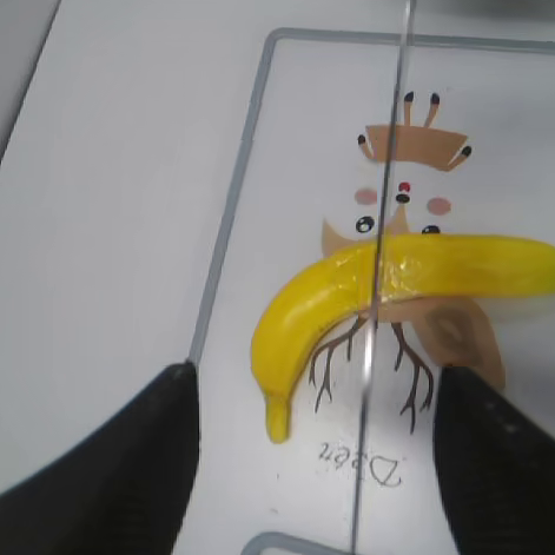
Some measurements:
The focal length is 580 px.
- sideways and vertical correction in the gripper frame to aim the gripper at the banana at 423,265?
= 0.058 m to the right, 0.037 m down
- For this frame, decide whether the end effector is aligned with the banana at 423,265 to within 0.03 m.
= no
